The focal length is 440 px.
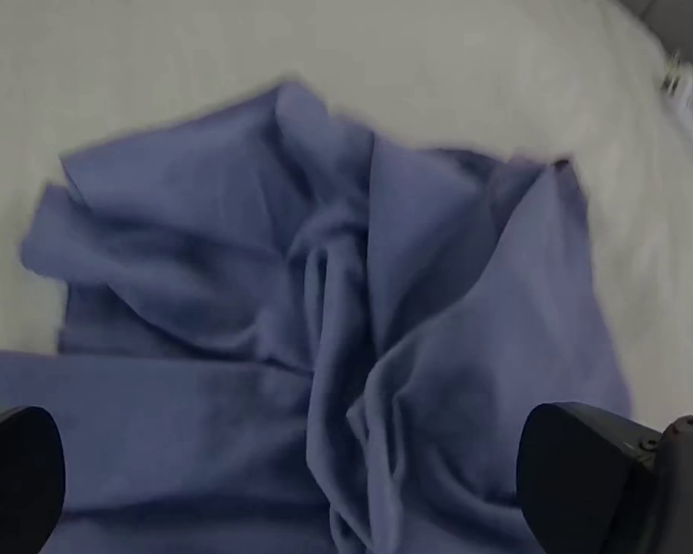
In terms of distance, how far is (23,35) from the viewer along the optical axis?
215 millimetres

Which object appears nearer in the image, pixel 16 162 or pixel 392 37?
pixel 16 162

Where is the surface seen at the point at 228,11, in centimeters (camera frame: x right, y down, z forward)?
(-9.0, -20.6, 28.6)

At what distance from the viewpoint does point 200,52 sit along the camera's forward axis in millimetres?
258

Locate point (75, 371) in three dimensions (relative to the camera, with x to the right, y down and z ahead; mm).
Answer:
(-107, 43, 152)

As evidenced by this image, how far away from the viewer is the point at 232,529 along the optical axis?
0.150 metres

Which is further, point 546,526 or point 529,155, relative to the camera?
point 529,155

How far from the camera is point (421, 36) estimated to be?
13.65 inches

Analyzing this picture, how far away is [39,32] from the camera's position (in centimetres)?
22.1

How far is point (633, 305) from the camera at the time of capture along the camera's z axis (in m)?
0.291

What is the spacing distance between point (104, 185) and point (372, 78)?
0.688 ft

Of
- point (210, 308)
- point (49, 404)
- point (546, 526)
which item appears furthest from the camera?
point (210, 308)

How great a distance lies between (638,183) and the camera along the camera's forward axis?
0.364 meters

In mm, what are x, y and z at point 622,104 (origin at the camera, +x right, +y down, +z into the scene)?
(330, -182, 419)

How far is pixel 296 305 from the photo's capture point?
18.8 centimetres

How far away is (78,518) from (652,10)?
886mm

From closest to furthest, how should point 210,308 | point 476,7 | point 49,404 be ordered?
point 49,404 < point 210,308 < point 476,7

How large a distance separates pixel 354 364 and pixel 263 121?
4.87 inches

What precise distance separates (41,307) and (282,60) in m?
0.226

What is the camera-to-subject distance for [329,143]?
0.667ft

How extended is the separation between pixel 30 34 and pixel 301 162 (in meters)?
0.231

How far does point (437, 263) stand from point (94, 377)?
0.485 feet

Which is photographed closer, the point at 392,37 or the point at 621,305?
the point at 621,305
